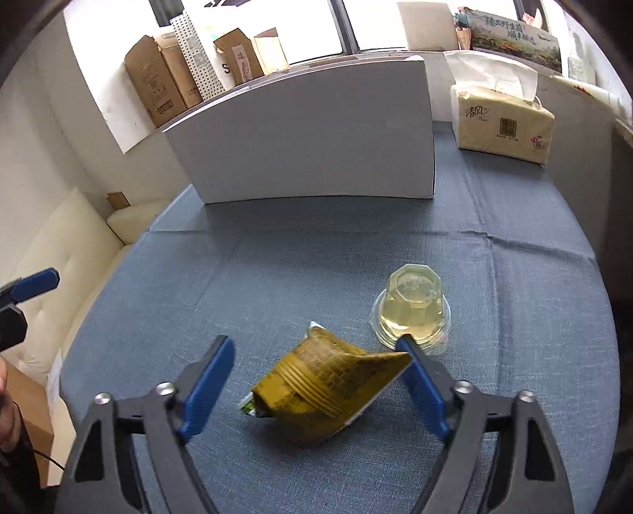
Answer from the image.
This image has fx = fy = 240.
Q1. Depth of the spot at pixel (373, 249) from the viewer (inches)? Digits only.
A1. 6.7

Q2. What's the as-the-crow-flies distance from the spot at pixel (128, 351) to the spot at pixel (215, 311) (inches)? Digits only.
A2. 4.2

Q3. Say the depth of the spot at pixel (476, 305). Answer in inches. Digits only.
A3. 4.7

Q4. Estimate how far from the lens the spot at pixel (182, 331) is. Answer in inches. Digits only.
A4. 6.7

